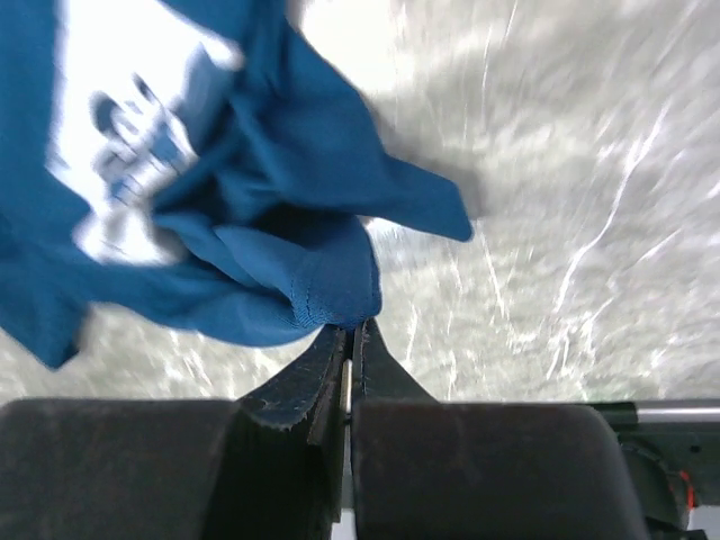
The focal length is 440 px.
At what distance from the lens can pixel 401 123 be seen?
0.26 m

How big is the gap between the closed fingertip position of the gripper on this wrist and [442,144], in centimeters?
15.2

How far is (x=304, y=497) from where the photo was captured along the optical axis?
2.37 inches

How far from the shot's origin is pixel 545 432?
0.03m

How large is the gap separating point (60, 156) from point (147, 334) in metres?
0.17

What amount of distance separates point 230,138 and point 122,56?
0.09m

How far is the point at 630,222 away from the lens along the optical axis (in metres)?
0.25

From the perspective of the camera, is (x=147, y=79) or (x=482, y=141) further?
(x=147, y=79)

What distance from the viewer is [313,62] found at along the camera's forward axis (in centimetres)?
25.8

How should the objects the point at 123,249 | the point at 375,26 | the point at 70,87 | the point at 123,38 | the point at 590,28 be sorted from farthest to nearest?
the point at 123,249
the point at 70,87
the point at 123,38
the point at 375,26
the point at 590,28

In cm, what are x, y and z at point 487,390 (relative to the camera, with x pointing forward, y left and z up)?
(32.9, -8.8, -9.2)

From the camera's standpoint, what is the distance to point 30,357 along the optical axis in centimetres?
47.1

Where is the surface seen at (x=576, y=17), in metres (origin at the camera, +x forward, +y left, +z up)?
(0.217, -0.103, 0.124)

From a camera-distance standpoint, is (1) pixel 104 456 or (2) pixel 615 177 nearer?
(1) pixel 104 456

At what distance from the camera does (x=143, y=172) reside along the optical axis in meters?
0.31

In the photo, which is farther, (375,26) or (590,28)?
(375,26)

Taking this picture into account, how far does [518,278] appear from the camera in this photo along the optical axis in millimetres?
284

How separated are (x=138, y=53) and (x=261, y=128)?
96 mm

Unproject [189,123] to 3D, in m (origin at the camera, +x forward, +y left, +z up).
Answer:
(0.284, 0.116, 0.093)

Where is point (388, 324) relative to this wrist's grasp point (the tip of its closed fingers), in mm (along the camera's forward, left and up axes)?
(178, -20, -23)

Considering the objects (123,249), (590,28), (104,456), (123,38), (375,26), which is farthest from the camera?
(123,249)

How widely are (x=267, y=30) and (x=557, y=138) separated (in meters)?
0.18

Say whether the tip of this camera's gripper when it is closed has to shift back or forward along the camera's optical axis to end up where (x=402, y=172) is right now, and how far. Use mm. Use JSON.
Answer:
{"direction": "forward", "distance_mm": 117}

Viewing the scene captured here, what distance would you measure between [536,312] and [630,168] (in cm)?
10.4

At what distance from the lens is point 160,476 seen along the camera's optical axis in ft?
0.10

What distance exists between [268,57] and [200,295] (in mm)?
173

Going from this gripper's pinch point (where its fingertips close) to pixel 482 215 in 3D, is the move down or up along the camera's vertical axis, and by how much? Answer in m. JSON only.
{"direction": "up", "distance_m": 0.051}
